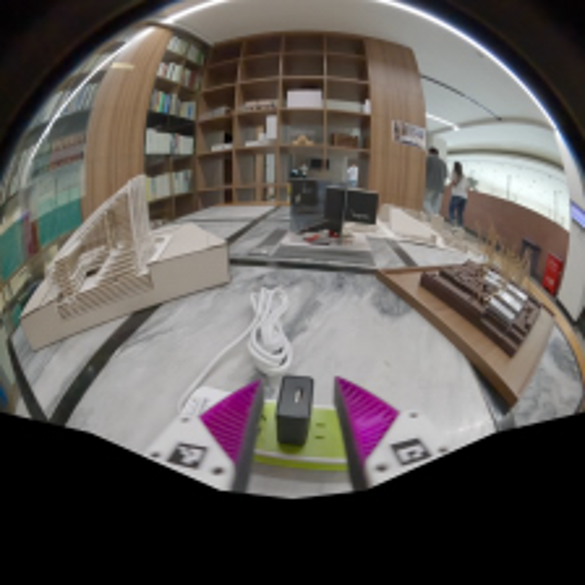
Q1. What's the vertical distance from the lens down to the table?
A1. 8.7 inches.

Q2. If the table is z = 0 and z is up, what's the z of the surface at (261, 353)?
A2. 1.4 inches.

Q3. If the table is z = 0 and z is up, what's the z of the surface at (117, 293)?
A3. 2.0 inches.

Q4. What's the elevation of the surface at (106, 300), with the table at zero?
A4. 1.8 inches.

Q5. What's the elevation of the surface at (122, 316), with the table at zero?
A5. 0.0 inches.

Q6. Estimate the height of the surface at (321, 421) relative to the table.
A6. 1.2 inches.

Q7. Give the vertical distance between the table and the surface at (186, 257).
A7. 3.2 inches.

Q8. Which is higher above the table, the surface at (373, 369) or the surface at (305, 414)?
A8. The surface at (305, 414).

